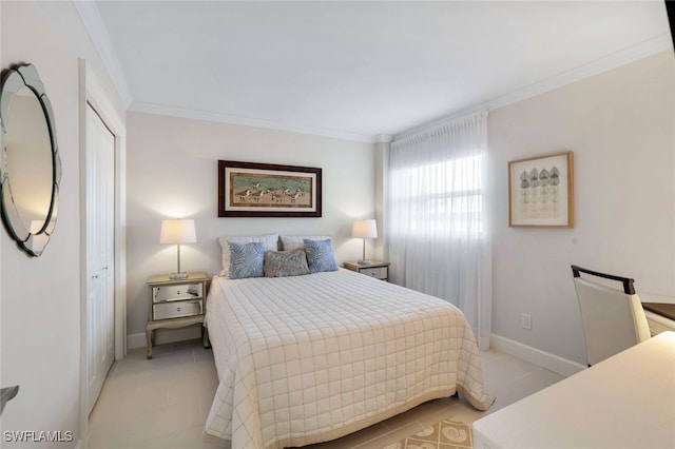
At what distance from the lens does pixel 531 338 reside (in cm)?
283

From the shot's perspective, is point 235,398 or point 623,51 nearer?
point 235,398

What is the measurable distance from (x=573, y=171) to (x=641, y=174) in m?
0.43

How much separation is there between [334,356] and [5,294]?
139 centimetres

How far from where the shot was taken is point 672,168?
2023 mm

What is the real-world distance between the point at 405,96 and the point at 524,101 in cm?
111

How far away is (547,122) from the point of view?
2693 millimetres

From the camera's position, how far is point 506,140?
3.01 metres

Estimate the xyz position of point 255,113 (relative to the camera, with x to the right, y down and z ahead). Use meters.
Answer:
(-0.95, -1.29, 3.49)

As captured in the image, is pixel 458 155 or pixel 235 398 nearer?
pixel 235 398

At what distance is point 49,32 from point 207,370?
2562mm

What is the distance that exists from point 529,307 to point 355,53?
2714 millimetres

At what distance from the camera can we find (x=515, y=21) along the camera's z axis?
6.11 feet

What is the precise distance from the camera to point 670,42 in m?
2.08

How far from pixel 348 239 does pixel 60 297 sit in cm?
330

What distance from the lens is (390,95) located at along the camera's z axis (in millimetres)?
2992

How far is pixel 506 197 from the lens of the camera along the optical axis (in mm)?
3025

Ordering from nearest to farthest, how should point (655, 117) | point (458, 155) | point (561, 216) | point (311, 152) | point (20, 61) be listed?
point (20, 61) → point (655, 117) → point (561, 216) → point (458, 155) → point (311, 152)

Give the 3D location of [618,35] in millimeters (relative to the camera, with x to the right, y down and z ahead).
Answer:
(1878, -1265, 2012)

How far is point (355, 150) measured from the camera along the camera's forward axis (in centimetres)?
445

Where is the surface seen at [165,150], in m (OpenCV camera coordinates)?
(-1.89, -0.81, 3.29)

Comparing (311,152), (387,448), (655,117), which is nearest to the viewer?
(387,448)

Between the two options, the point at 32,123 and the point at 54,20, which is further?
the point at 54,20
